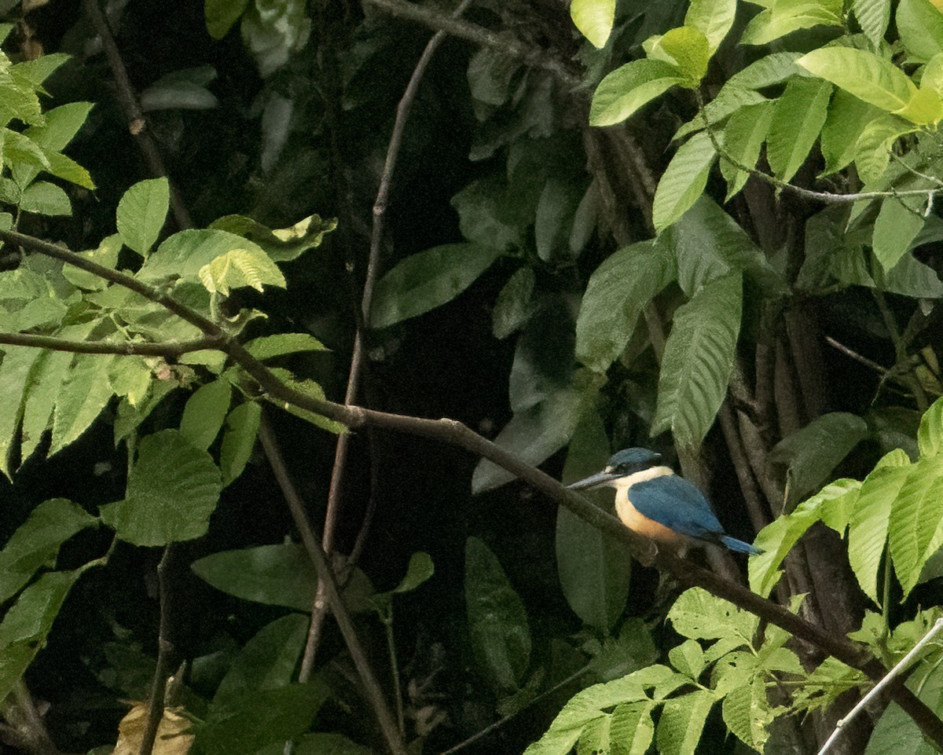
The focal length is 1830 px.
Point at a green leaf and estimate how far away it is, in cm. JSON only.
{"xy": [585, 543], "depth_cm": 202.8}
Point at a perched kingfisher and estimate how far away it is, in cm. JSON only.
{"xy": [660, 501], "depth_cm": 203.6}
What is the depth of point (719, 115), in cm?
152.7
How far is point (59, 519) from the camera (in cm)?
201.1
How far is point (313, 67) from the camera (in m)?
2.203
